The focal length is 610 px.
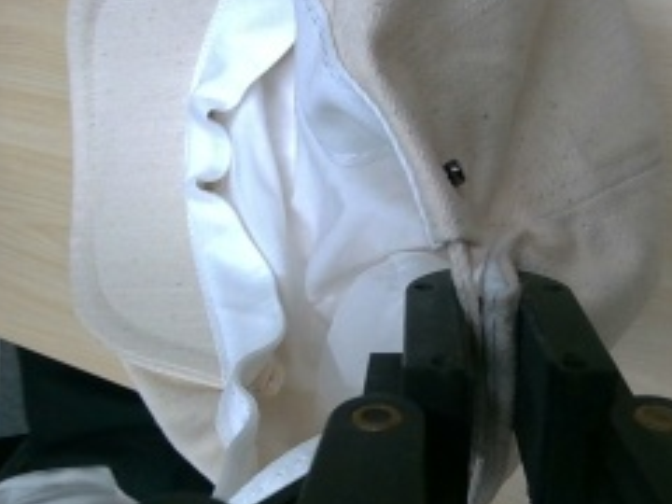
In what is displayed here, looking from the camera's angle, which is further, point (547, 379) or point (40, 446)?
point (40, 446)

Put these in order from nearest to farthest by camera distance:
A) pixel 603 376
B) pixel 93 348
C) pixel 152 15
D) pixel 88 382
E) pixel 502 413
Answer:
pixel 603 376 < pixel 502 413 < pixel 152 15 < pixel 93 348 < pixel 88 382

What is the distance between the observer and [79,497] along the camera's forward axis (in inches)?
14.61

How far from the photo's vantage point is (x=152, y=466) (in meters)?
0.374

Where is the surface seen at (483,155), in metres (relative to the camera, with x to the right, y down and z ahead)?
(0.030, -0.020, 0.123)

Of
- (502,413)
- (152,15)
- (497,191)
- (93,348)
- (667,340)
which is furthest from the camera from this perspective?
(93,348)

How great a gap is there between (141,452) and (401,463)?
0.358 meters

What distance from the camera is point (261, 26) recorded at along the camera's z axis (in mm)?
251

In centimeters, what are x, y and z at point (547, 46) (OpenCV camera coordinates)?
(4.9, -4.8, 13.7)

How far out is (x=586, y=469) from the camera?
0.239 ft

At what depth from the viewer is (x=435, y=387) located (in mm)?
76

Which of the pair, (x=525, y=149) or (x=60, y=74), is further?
(x=60, y=74)

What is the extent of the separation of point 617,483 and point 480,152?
2.96 inches

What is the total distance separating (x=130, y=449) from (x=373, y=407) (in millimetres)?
358

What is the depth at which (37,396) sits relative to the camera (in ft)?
1.505

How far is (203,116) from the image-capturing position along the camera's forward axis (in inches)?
10.32

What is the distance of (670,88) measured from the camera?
0.184 metres

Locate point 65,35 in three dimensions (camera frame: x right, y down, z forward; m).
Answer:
(-0.126, -0.103, 0.317)

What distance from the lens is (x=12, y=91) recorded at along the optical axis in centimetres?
33.9

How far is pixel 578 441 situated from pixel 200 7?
254 mm

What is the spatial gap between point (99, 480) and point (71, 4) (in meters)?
0.269

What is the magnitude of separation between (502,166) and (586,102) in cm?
3.0

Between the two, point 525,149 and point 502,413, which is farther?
point 525,149
